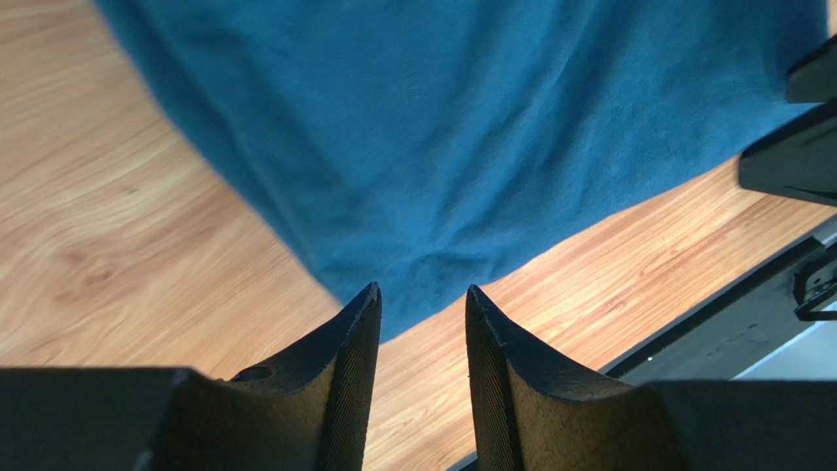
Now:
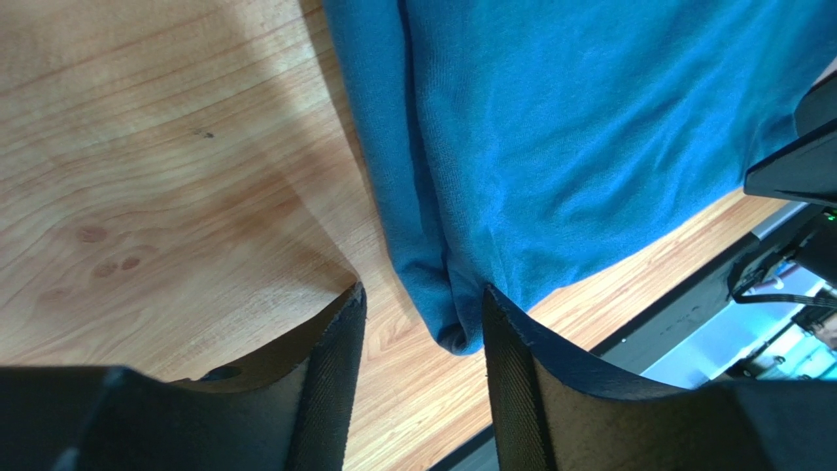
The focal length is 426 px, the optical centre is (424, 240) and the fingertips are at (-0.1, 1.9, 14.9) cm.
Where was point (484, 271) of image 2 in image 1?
[388, 274]
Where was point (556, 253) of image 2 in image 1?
[460, 253]
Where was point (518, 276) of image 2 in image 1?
[426, 277]
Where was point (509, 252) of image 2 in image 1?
[409, 257]
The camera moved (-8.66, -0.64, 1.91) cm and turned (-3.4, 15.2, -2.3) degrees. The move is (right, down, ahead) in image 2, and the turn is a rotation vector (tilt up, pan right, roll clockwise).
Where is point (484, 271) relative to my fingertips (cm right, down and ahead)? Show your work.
Match in image 1: (388, 274)
Lens distortion: small
Corrected for the turn = (388, 274) rotated by (3.4, -15.2, 2.3) degrees = (268, 246)
Shift in x = 268 - 484 = -216 px
Pixels from centre = 268 - 424 = -156 px
Depth = (focal length · move right - pixels from centre · move ahead) / shift = (426 · (-8.66) - (-156) · 1.91) / (-216) = (-3689.16 - (-297.96)) / (-216) = -3391.2 / (-216) = 15.7 cm
Right of the camera = (x - centre x) · depth / focal length = (484 - 424) · 15.7 / 426 = 2.2 cm
Down from the camera = (y - centre y) · depth / focal length = (271 - 240) · 15.7 / 426 = 1.1 cm
Offset = (right, down, depth) - fingertips = (2.2, 1.1, 15.7) - (-0.1, 1.9, 14.9) = (2.3, -0.8, 0.8) cm
If I closed now, would that point be between the fingertips? maybe
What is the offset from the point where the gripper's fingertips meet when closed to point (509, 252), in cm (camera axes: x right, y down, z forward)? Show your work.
Match in image 1: (409, 257)
Lens distortion: small
Corrected for the turn = (409, 257) rotated by (3.4, -15.2, 2.3) degrees = (292, 229)
Shift in x = 292 - 509 = -217 px
Pixels from centre = 292 - 424 = -132 px
Depth = (focal length · move right - pixels from centre · move ahead) / shift = (426 · (-8.66) - (-132) · 1.91) / (-217) = (-3689.16 - (-252.12)) / (-217) = -3437.04 / (-217) = 15.8 cm
Right of the camera = (x - centre x) · depth / focal length = (509 - 424) · 15.8 / 426 = 3.2 cm
Down from the camera = (y - centre y) · depth / focal length = (252 - 240) · 15.8 / 426 = 0.4 cm
Offset = (right, down, depth) - fingertips = (3.2, 0.4, 15.8) - (-0.1, 1.9, 14.9) = (3.3, -1.5, 0.9) cm
If I closed now, would that point be between the fingertips? no
